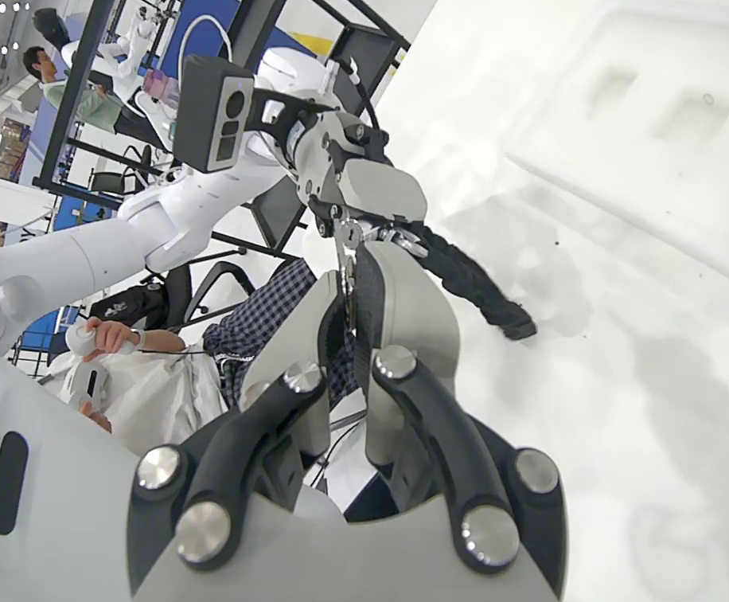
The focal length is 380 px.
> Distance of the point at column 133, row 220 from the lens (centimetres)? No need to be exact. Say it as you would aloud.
Forty-seven centimetres.
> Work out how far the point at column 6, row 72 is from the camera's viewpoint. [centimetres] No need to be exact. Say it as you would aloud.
Four hundred sixty-one centimetres.
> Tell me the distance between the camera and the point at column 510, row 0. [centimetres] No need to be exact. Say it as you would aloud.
Fifty-one centimetres.
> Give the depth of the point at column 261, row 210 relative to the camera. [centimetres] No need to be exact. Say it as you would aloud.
One hundred forty-six centimetres.
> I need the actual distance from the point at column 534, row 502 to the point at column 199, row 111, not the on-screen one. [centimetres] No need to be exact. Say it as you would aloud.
Twenty-six centimetres.
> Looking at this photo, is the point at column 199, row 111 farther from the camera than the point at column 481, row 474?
Yes.
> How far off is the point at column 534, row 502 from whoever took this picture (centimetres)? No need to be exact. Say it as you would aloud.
Seven centimetres.
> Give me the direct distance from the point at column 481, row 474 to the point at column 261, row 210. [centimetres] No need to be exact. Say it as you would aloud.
One hundred fifty-one centimetres.
